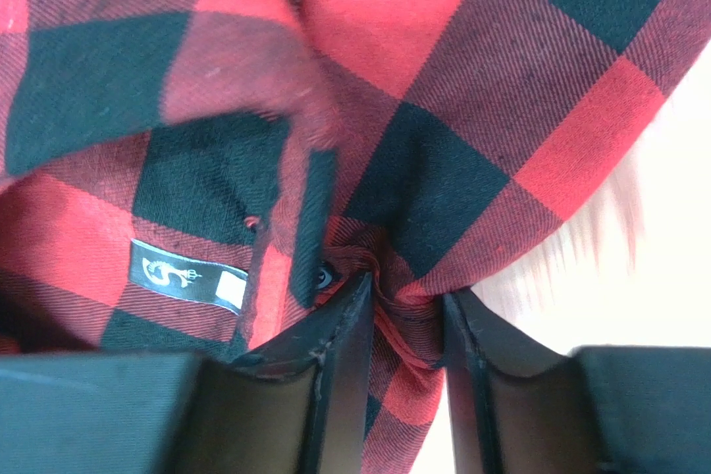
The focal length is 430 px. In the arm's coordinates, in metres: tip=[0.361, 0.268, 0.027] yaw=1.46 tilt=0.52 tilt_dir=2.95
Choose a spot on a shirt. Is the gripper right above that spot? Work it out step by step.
Shirt: pixel (457, 89)
Where the gripper would land: (407, 284)
Offset right in the picture ~ 0.014 m
Offset up in the picture ~ 0.066 m
Picture right, in the arm's axes = (cos(yaw), sin(yaw)) = (cos(1.46), sin(1.46)) = (0.111, 0.994)
Picture up, in the arm's axes = (-sin(yaw), cos(yaw)) = (-0.994, 0.111)
Move = offset right * picture right + offset up * picture up = 0.014 * (0.111, 0.994) + 0.066 * (-0.994, 0.111) = (-0.064, 0.021) m
New position = tip + move = (0.361, 0.268) + (-0.064, 0.021) = (0.297, 0.289) m
Distance to move = sqrt((-0.064)**2 + 0.021**2) = 0.067 m
Lined up (within 0.02 m)? 0.067 >= 0.02, so no
